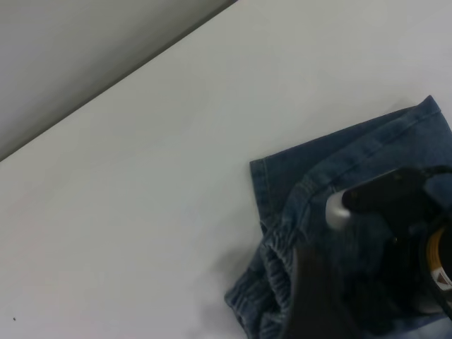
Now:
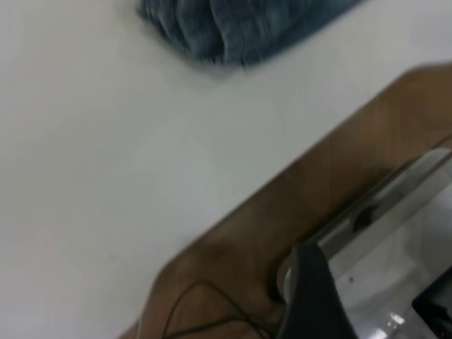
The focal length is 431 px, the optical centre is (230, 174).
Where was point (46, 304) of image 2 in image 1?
out of view
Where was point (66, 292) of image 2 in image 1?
out of view
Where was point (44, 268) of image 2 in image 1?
out of view
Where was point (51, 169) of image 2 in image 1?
out of view
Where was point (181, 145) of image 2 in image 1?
out of view
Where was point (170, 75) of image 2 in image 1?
out of view
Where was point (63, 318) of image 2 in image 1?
out of view
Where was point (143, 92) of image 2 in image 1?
out of view
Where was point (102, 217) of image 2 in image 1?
out of view
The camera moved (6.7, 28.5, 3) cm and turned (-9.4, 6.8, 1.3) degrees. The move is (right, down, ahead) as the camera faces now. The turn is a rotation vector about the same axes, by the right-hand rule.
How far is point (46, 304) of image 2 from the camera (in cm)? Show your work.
Same point in image 1: out of view, so can't triangulate
Depth ≈ 39.8 cm
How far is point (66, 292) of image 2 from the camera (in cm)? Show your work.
Same point in image 1: out of view, so can't triangulate
Depth ≈ 40.2 cm
